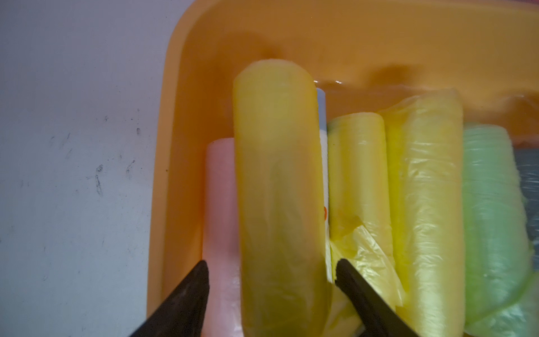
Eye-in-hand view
(1) Reading the scene right to left like a line of text, which comes first, the green roll seen at 485,199 or the pink roll seen at 219,243?
Solution: the green roll
(2) To touch the green roll seen at 485,199 and then the pink roll seen at 219,243, should the gripper travel to the left or right?
Solution: left
